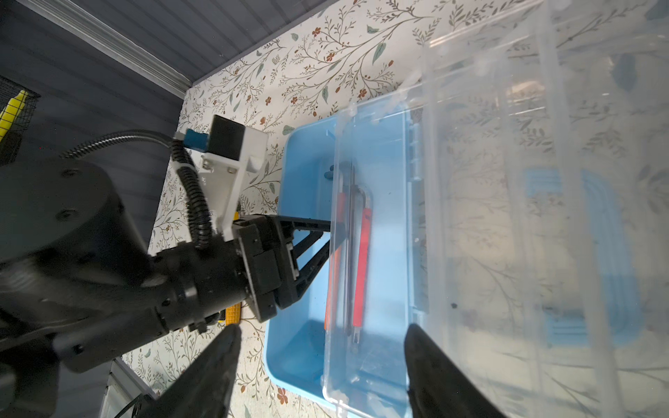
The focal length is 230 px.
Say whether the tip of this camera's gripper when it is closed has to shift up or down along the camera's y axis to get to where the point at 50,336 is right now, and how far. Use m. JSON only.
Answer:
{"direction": "down", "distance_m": 0.020}

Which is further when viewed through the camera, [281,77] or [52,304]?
[281,77]

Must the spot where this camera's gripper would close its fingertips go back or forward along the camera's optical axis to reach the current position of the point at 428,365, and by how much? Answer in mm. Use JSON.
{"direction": "back", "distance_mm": 21}

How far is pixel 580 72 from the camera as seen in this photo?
210 mm

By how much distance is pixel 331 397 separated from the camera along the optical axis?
174mm

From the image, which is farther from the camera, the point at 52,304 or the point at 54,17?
the point at 54,17

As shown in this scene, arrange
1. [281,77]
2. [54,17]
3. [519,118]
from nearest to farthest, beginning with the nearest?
[519,118] < [281,77] < [54,17]

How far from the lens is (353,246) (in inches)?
11.33

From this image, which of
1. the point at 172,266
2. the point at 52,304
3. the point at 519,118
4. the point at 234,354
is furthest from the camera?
the point at 519,118

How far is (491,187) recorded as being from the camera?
0.23m

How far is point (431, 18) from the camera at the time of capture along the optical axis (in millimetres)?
305

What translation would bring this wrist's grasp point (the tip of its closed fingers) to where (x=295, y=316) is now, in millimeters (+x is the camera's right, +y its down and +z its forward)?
(-31, 78, 191)

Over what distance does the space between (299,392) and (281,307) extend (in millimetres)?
95

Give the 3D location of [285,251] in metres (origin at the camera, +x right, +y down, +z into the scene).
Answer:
(-0.029, 0.034, 0.180)

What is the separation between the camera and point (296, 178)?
12.06 inches

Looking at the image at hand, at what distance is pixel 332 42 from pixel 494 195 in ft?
1.11

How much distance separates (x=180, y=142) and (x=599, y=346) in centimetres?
34.3

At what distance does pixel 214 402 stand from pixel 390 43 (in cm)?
39.8

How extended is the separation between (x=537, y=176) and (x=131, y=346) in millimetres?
340

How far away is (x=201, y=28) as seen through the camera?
1.840ft

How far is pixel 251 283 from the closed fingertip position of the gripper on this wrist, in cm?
8.3

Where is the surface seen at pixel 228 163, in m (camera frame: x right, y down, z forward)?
(-0.075, -0.030, 0.188)

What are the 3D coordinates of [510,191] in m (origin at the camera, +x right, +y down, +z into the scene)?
(0.176, -0.011, 0.219)

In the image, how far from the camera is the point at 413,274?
0.25m

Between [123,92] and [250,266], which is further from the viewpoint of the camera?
[123,92]

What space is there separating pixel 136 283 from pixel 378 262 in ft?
0.72

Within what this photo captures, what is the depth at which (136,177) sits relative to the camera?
0.65 m
